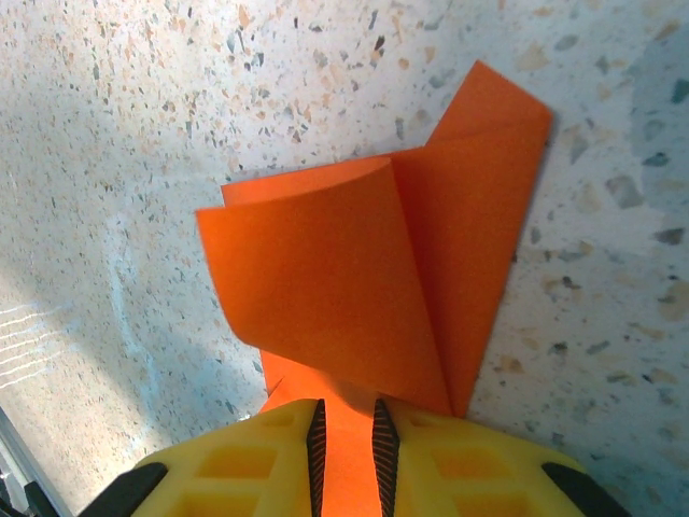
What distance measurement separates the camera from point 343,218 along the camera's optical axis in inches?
3.08

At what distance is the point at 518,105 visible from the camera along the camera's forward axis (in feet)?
0.197

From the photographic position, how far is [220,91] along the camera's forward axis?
0.330ft

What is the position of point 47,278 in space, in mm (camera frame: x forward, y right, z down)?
(231, -165, 9)

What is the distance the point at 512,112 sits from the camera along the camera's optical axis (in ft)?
0.199

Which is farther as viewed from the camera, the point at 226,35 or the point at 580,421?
the point at 226,35

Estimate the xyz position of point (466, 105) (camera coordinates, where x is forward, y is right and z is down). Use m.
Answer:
(0.065, 0.019, -0.024)

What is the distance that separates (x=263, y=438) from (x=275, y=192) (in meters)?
0.052

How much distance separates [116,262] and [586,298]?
16.3cm

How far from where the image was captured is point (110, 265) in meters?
0.171

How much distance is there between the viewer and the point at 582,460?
68mm

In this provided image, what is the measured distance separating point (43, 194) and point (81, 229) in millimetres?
40

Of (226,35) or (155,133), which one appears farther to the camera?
(155,133)

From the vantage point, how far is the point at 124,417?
0.208 m

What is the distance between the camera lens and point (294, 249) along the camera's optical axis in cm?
8.9

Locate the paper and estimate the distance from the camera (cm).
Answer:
(323, 269), 8.5 cm

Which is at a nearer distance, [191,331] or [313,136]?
[313,136]

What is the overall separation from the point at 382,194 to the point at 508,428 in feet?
0.154
